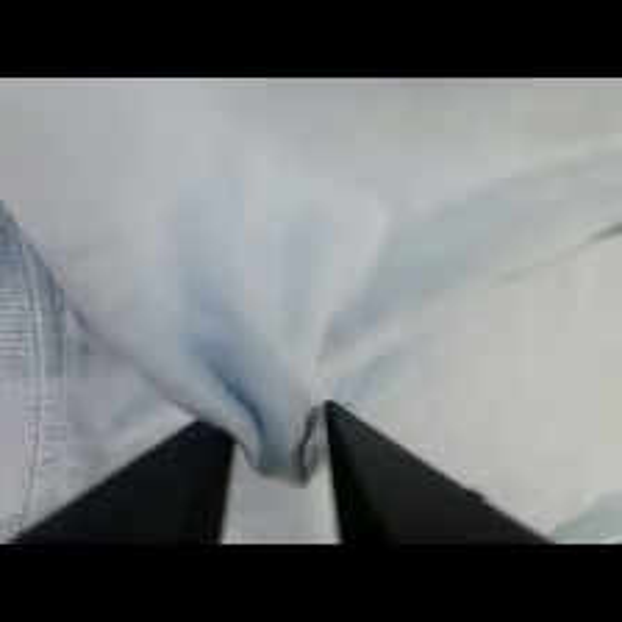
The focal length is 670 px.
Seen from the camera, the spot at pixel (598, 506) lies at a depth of 0.381m.
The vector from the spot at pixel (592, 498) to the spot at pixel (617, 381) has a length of 0.076m.
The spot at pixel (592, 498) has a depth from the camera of 0.372m.
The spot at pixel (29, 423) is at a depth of 0.182m.
